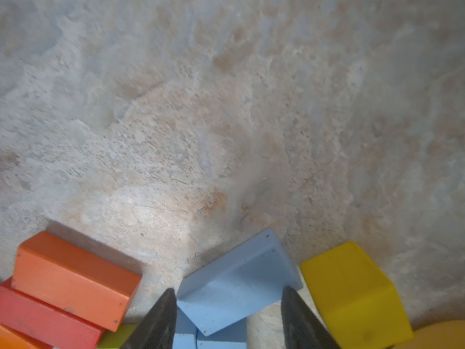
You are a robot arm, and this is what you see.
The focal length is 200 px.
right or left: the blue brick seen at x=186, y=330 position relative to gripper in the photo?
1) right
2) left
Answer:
2) left
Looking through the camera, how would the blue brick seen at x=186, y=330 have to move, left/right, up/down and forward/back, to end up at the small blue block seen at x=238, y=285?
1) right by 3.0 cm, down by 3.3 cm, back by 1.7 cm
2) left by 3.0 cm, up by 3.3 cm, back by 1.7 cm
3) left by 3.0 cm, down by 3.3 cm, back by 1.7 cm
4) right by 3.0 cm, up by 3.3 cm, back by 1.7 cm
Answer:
4) right by 3.0 cm, up by 3.3 cm, back by 1.7 cm
